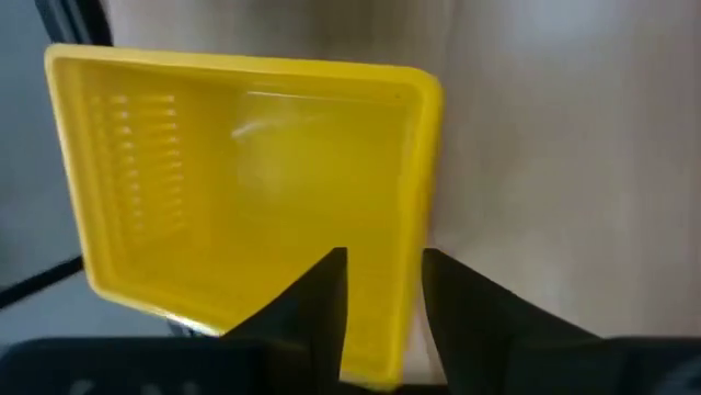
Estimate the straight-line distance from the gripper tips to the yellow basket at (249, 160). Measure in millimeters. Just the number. 178
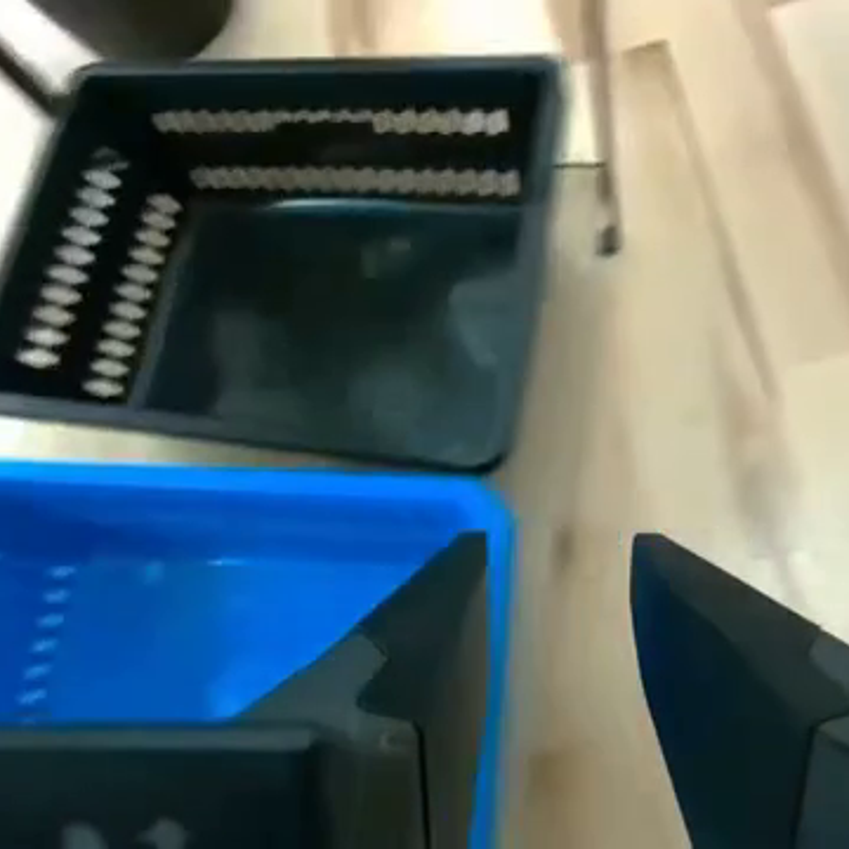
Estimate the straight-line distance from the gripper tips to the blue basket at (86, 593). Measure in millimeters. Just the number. 206
